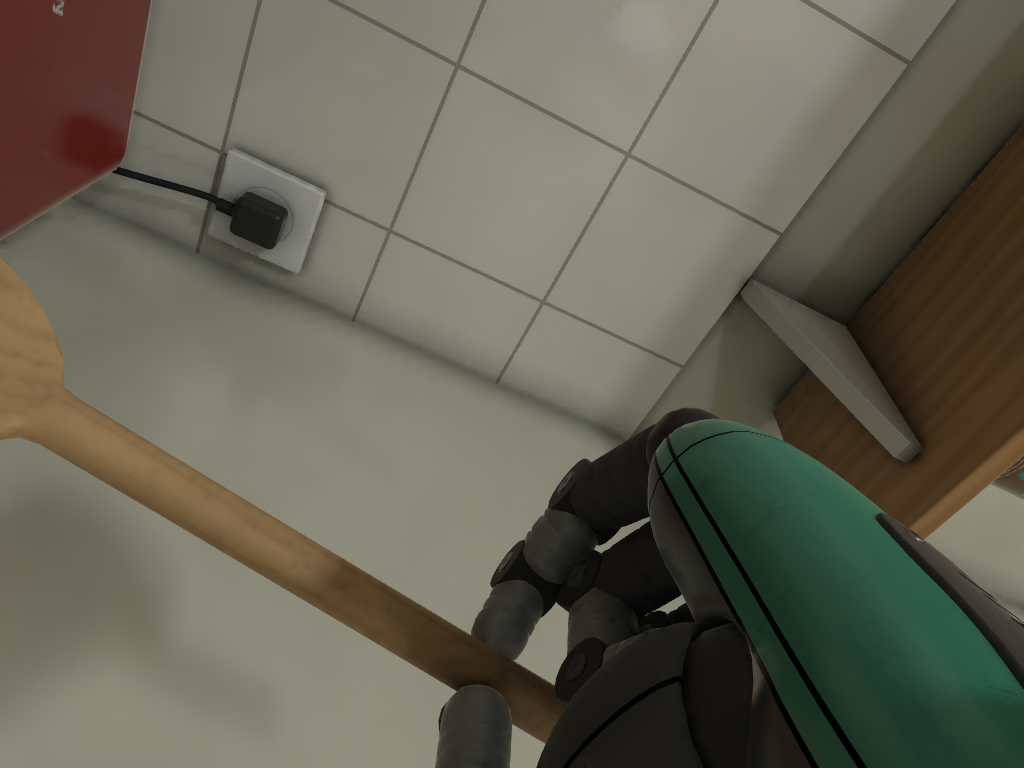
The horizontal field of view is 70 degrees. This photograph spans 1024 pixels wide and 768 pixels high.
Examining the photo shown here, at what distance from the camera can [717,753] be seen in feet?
0.29

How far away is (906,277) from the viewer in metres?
0.60

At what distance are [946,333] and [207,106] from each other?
596 millimetres

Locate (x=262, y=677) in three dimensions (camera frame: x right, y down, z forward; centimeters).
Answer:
(-13.6, 16.0, 40.0)

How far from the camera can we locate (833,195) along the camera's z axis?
602 millimetres

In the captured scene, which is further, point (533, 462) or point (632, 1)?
point (533, 462)

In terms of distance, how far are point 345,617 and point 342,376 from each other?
1.585 ft

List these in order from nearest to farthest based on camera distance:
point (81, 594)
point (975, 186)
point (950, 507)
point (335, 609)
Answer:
point (335, 609) → point (81, 594) → point (950, 507) → point (975, 186)

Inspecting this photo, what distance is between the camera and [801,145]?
575 mm

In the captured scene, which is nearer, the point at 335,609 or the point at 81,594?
the point at 335,609

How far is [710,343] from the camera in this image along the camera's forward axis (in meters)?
0.69

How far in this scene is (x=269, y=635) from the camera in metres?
0.42

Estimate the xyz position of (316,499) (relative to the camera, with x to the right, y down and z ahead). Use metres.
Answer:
(-0.136, 0.080, 0.510)

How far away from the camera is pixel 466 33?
546 millimetres

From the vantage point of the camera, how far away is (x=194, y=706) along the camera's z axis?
14.69 inches

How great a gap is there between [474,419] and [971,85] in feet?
1.54

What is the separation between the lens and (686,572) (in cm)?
10.9

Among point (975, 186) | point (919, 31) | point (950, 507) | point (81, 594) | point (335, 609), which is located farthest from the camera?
point (975, 186)

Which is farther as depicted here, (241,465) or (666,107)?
(666,107)

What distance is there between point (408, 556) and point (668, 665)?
1.420 feet

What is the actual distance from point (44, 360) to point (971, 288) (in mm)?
579

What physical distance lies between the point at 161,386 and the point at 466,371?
28.0 centimetres

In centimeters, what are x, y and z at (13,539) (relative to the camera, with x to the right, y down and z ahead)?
(-27.0, 8.4, 39.6)
